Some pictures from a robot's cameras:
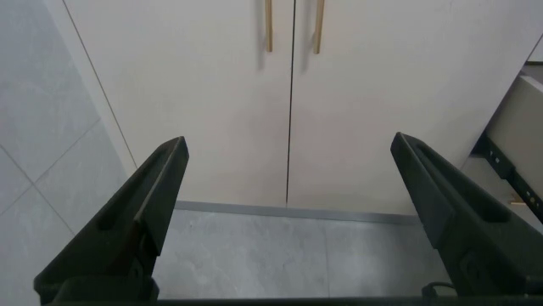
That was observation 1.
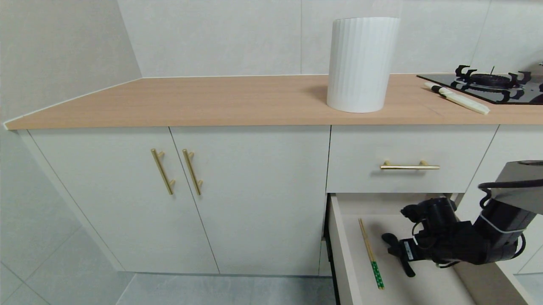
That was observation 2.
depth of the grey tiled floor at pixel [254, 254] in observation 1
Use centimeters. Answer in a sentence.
From where the picture was taken, the grey tiled floor at pixel [254, 254] in observation 1 is about 78 cm away.
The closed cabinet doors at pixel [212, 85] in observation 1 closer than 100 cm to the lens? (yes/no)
yes
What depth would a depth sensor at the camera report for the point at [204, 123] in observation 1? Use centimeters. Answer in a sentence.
By my estimate, the point at [204, 123] in observation 1 is 60 cm from the camera.
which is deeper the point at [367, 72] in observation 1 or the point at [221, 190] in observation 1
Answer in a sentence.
Between the point at [367, 72] in observation 1 and the point at [221, 190] in observation 1, the more distant from the lens is the point at [221, 190] in observation 1.
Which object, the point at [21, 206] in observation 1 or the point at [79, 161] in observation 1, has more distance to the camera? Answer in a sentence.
From the camera's viewpoint, the farther of the point at [21, 206] in observation 1 and the point at [79, 161] in observation 1 is the point at [79, 161] in observation 1.
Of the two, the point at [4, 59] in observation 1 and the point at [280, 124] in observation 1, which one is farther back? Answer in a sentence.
Checking the point at [4, 59] in observation 1 against the point at [280, 124] in observation 1, the farther from the camera turns out to be the point at [280, 124] in observation 1.
